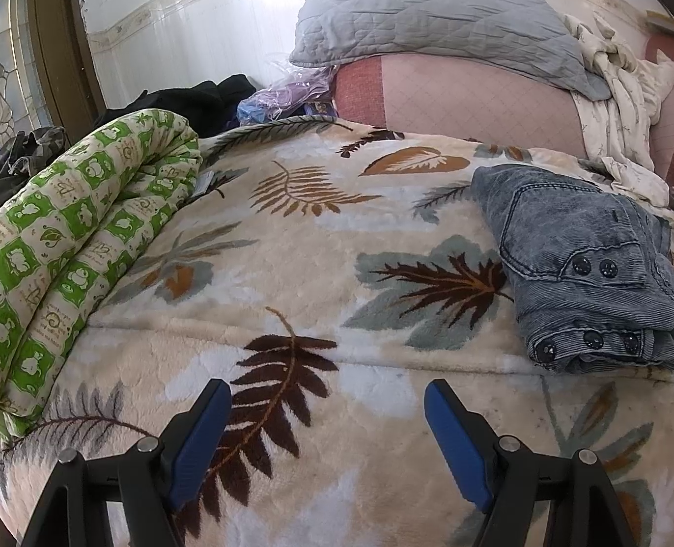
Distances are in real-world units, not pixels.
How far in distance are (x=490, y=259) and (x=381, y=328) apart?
127 mm

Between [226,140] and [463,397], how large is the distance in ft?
1.625

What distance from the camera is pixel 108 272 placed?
9.61 inches

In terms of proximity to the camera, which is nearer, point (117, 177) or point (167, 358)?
point (167, 358)

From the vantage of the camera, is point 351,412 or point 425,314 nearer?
point 351,412

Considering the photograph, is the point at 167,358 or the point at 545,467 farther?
the point at 167,358

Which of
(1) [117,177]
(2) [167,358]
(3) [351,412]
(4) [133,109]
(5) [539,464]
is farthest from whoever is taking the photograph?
(4) [133,109]

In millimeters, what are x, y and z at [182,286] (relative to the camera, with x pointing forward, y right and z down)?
(240, -135, 9)

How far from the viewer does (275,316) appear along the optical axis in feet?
0.689

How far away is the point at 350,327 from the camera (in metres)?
0.198

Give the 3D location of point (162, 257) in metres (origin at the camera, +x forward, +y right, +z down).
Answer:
(0.287, -0.188, -0.021)

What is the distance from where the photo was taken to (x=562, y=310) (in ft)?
0.464

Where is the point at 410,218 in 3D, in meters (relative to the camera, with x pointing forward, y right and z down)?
(0.297, 0.075, -0.057)

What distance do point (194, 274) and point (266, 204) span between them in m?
0.131

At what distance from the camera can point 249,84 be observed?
71.2 centimetres

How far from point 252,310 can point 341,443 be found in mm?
119

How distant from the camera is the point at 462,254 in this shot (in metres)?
0.250

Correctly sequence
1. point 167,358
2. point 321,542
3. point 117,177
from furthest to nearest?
point 117,177 → point 167,358 → point 321,542

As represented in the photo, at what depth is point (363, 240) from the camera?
0.274m

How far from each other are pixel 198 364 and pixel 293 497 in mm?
106

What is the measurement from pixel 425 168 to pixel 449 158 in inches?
2.82

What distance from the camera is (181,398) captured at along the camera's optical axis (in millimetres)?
157

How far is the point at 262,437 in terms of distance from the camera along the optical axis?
14.1 centimetres
